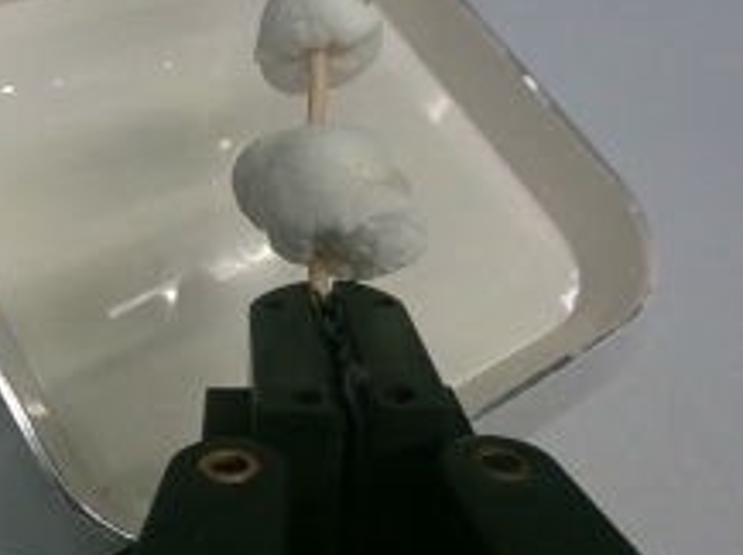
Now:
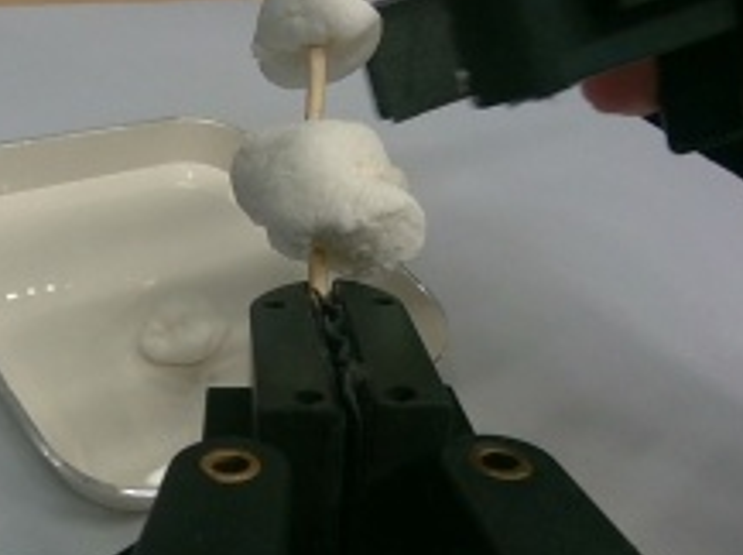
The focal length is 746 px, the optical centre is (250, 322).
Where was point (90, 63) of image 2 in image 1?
out of view
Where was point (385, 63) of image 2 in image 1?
moved
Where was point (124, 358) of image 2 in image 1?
[182, 285]
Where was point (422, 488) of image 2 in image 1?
on the gripper
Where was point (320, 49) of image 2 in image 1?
moved
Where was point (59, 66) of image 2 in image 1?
out of view
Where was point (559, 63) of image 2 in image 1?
moved
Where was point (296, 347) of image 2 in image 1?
on the gripper
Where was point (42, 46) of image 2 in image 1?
out of view
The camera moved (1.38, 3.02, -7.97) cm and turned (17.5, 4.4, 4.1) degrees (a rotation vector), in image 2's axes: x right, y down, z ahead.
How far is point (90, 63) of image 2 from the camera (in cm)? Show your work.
Same point in image 1: out of view, so can't triangulate
Depth by eye ~ 36.2 cm
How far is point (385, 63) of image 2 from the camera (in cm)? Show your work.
Same point in image 1: it moved, so can't triangulate
Depth by eye ~ 15.7 cm
